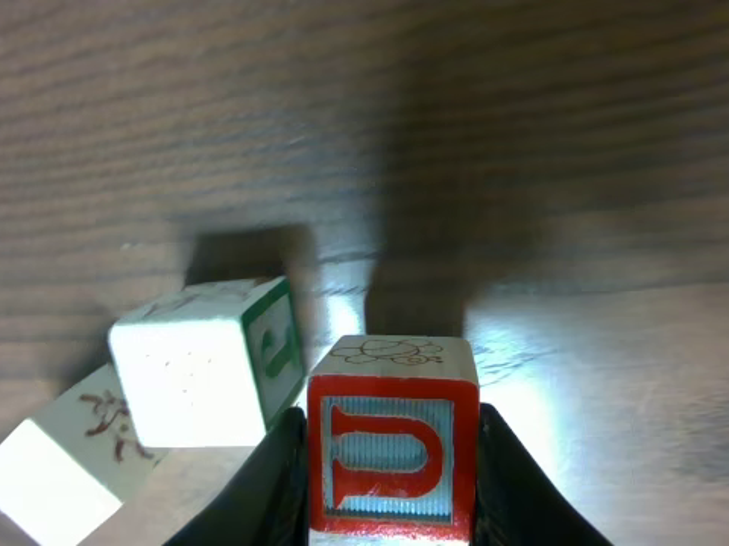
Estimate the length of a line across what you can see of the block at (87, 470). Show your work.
Actual size ≈ 2.9 cm
Edges: (33, 416), (120, 503)
Size in the image = √((120 − 33)² + (503 − 416)²) = 123 px
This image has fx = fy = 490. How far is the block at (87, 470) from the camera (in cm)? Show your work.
Depth = focal length × actual size ÷ size in the image = 490 × 2.9 ÷ 123 = 11.6 cm
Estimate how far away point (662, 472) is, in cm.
12.4
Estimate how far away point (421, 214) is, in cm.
11.6
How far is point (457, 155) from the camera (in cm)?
11.1
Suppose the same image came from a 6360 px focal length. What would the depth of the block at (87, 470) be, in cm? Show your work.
Depth = focal length × actual size ÷ size in the image = 6360 × 2.9 ÷ 123 = 150.0 cm
